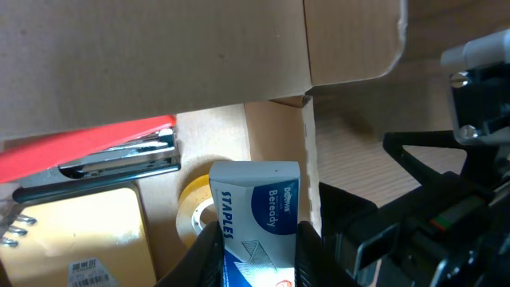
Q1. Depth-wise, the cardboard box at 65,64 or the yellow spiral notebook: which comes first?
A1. Comparing the cardboard box at 65,64 with the yellow spiral notebook, the nearer to the camera is the cardboard box.

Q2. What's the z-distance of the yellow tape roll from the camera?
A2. The yellow tape roll has a depth from the camera of 176 mm.

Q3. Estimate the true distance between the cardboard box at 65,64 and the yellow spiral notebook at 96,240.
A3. The Euclidean distance from the cardboard box at 65,64 to the yellow spiral notebook at 96,240 measures 140 mm.

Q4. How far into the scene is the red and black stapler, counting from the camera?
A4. The red and black stapler has a depth from the camera of 153 mm.

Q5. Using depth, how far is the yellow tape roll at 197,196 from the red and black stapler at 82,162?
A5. Taking depth into account, the yellow tape roll at 197,196 and the red and black stapler at 82,162 are 72 mm apart.

